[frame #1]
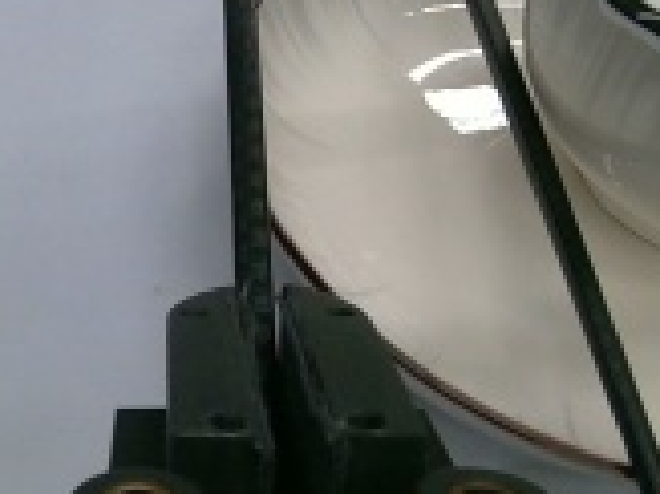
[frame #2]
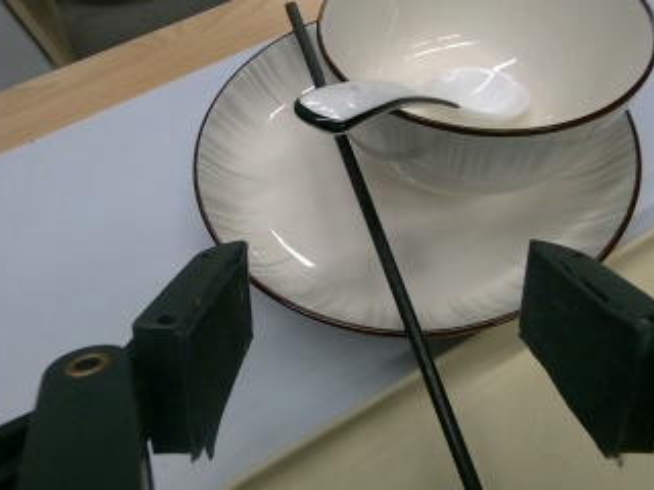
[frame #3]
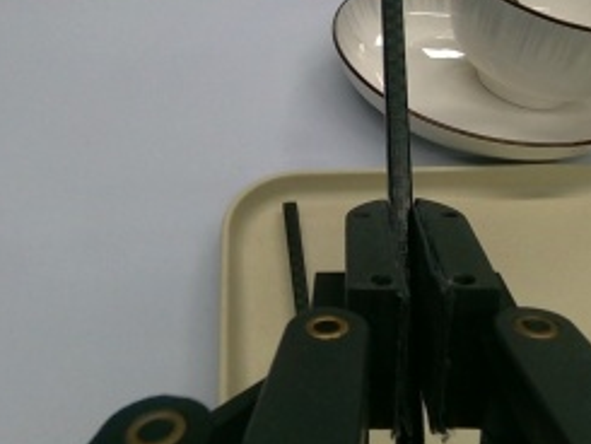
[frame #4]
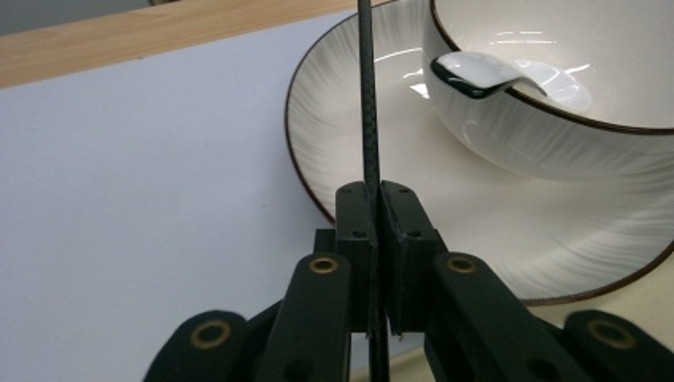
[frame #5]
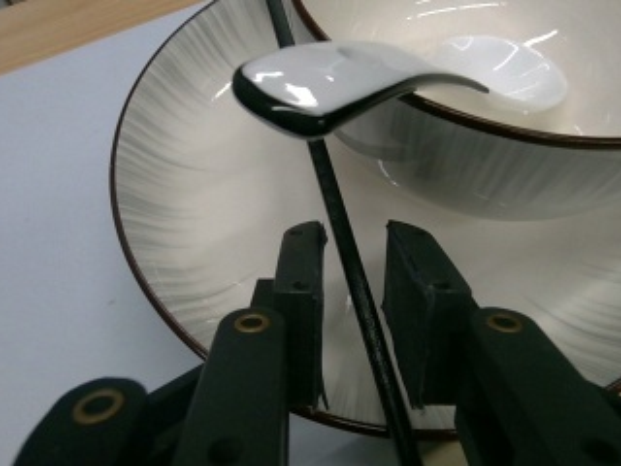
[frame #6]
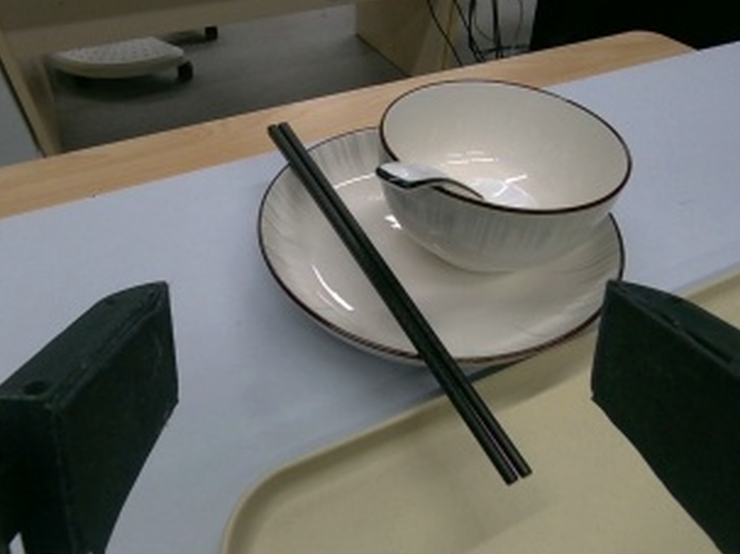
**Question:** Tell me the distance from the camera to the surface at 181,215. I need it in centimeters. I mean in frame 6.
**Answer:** 31.1

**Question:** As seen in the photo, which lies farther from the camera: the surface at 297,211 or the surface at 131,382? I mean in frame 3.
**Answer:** surface at 297,211

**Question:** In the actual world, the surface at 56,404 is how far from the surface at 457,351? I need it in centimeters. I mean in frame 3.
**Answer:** 14.6

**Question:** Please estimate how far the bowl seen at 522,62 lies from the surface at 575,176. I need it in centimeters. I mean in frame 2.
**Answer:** 5.4

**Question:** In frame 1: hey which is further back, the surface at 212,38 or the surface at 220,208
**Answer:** surface at 212,38

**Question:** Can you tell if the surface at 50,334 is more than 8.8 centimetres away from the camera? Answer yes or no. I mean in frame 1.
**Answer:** yes

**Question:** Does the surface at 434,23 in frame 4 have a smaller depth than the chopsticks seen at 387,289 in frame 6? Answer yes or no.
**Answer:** yes

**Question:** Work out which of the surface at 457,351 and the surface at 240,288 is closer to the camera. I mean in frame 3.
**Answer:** surface at 457,351

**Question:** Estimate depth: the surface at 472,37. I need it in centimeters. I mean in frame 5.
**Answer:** 13.8

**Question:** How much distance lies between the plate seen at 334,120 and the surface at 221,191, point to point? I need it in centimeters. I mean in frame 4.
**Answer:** 6.9

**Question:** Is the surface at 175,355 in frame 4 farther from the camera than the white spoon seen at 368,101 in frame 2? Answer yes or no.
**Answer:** no

